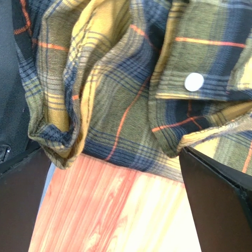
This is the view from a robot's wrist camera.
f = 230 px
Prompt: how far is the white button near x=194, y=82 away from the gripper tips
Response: The fingertips are 71mm from the white button near x=194, y=82.

